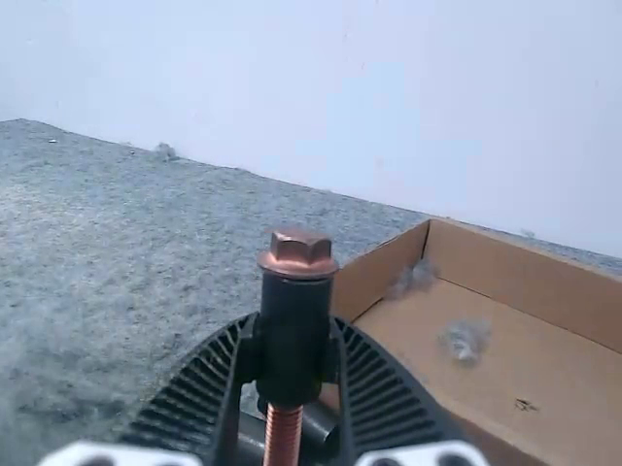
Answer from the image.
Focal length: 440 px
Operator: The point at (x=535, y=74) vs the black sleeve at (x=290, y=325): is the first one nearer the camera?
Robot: Nope
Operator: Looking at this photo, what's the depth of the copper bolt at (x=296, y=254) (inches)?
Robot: The distance between the lens and the copper bolt at (x=296, y=254) is 4.3 in.
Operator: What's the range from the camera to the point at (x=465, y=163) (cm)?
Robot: From where the picture was taken, the point at (x=465, y=163) is about 34.6 cm away.
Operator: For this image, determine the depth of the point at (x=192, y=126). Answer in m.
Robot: The point at (x=192, y=126) is at a depth of 0.430 m.
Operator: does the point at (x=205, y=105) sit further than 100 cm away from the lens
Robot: Nope
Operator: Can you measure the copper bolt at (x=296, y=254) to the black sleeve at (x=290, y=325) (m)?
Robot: The estimated distance from the black sleeve at (x=290, y=325) to the copper bolt at (x=296, y=254) is 0.018 m.
